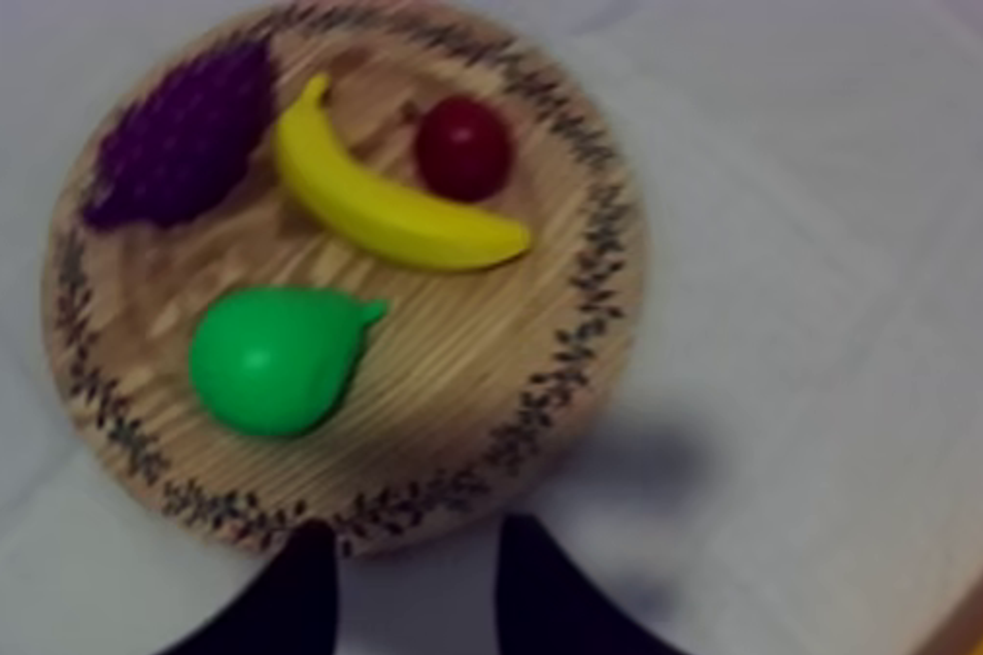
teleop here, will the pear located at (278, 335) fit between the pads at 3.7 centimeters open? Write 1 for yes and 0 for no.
0

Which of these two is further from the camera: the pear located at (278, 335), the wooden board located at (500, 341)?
the wooden board

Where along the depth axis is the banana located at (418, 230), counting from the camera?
approx. 31.9 centimeters

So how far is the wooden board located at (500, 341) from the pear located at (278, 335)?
approx. 10.0 centimeters

